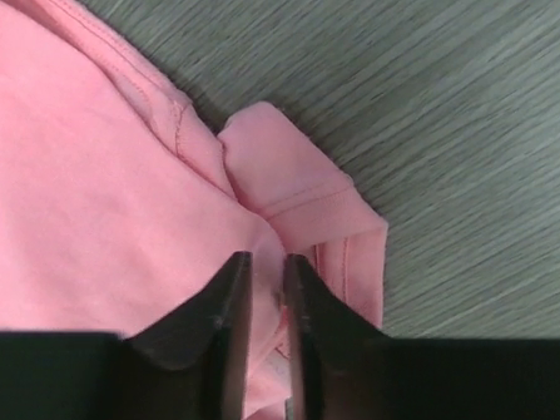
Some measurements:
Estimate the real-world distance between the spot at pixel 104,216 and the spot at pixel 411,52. It comes to 11.8 centimetres.
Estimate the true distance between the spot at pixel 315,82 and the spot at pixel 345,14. My estimate is 2.2 centimetres.
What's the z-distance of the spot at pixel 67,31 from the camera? The spot at pixel 67,31 sits about 16.9 centimetres away.
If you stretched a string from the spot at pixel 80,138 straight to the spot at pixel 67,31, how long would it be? It comes to 3.7 centimetres.
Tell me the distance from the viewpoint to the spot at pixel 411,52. Estimated at 14.8 centimetres.
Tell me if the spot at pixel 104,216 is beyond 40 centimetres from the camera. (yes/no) No
